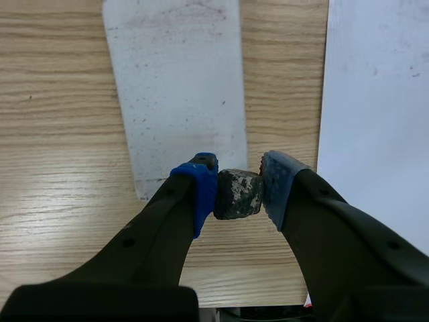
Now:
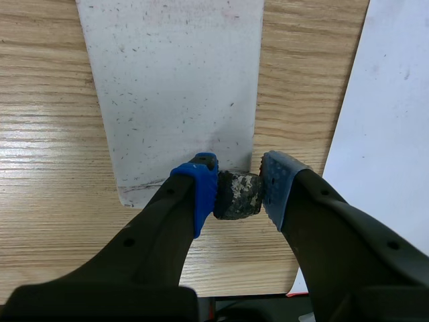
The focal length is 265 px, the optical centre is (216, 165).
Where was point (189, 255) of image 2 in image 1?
[200, 258]
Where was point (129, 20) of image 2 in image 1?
[142, 44]
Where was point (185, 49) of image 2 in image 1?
[183, 62]
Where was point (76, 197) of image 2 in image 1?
[101, 198]
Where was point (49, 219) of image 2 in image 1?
[78, 220]
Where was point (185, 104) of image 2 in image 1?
[186, 105]
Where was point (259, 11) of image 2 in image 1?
[236, 28]
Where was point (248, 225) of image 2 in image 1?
[254, 224]
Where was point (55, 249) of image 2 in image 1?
[82, 251]
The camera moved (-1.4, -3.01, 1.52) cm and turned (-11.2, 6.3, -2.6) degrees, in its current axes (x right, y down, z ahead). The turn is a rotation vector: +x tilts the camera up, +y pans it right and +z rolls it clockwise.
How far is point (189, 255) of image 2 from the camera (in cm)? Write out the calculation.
In image 1: (200, 258)
Lens distortion: small
Corrected for the turn = (200, 258) rotated by (11.2, -6.3, 2.6) degrees = (169, 202)
Disparity in y = 202 - 255 = -53 px
Pixels from centre = 202 - 165 = 37 px
Depth = (focal length × move down - pixels from centre × move ahead) / disparity = (265 × (-3.01) - 37 × 1.52) / (-53) = (-797.65 - 56.24) / (-53) = -853.89 / (-53) = 16.1 cm
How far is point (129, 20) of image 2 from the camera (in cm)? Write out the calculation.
In image 1: (142, 44)
Lens distortion: small
Corrected for the turn = (142, 44) rotated by (11.2, -6.3, 2.6) degrees = (106, -37)
Disparity in y = -37 - 20 = -57 px
Pixels from centre = -37 - 165 = -202 px
Depth = (focal length × move down - pixels from centre × move ahead) / disparity = (265 × (-3.01) - (-202) × 1.52) / (-57) = (-797.65 - (-307.04)) / (-57) = -490.61 / (-57) = 8.6 cm
